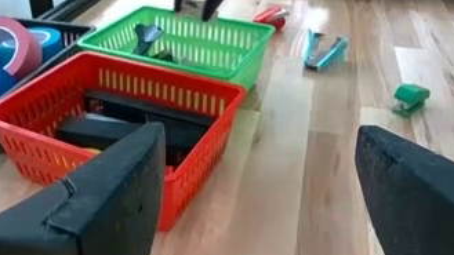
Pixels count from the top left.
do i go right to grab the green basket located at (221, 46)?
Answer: no
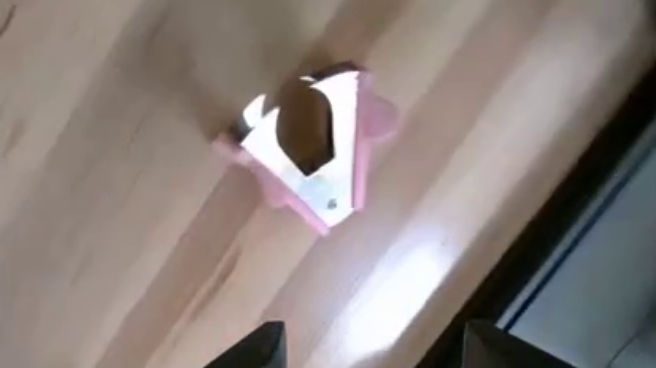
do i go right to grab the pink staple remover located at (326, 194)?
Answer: no
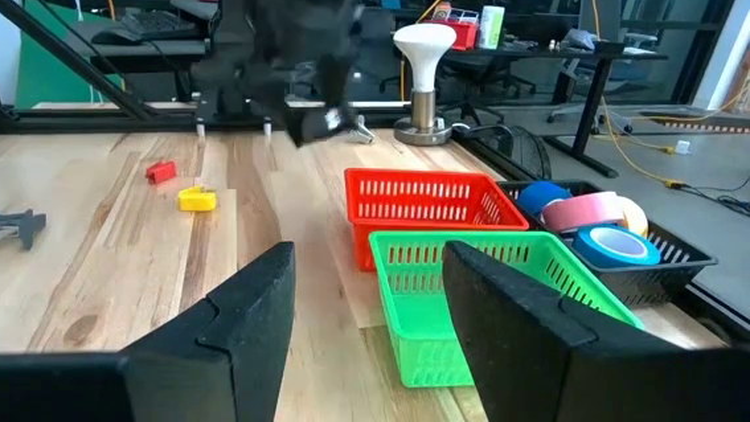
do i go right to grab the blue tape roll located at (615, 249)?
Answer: yes
